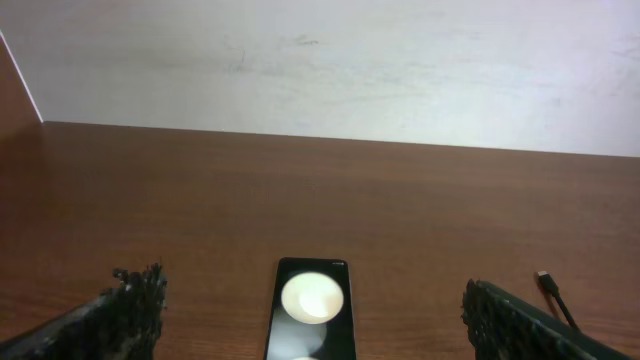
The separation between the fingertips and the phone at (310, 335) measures 199 millimetres.
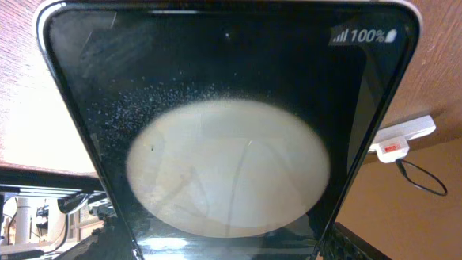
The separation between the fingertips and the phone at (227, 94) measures 56 millimetres.
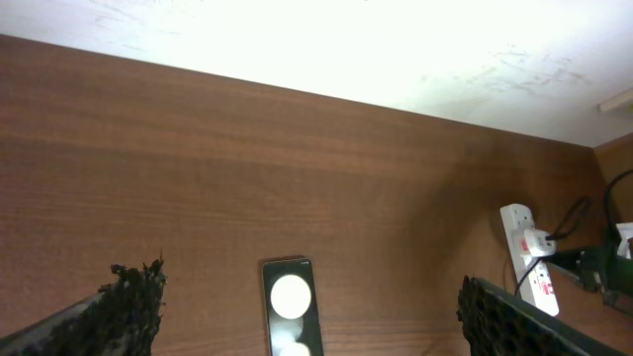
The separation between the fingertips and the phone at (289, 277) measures 366 millimetres.
